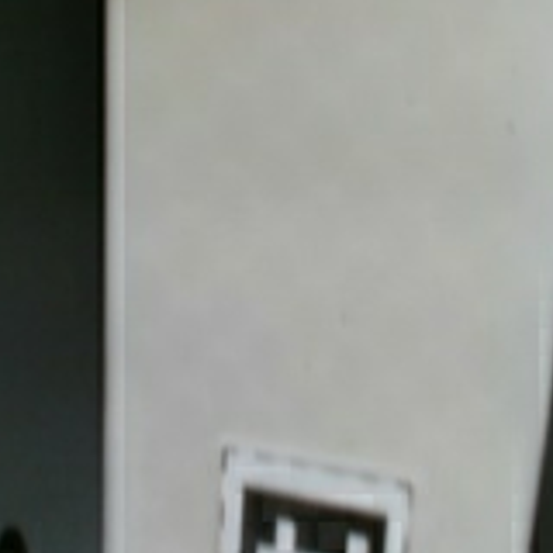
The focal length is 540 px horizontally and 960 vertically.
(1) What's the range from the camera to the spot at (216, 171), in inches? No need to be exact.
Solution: ~3 inches
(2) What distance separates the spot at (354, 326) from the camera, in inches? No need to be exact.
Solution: ~3 inches
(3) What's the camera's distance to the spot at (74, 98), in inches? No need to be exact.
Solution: ~4 inches
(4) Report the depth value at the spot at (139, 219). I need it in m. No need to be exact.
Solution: ~0.07 meters
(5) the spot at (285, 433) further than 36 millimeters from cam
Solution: Yes
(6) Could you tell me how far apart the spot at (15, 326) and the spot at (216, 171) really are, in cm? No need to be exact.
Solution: ~6 centimeters
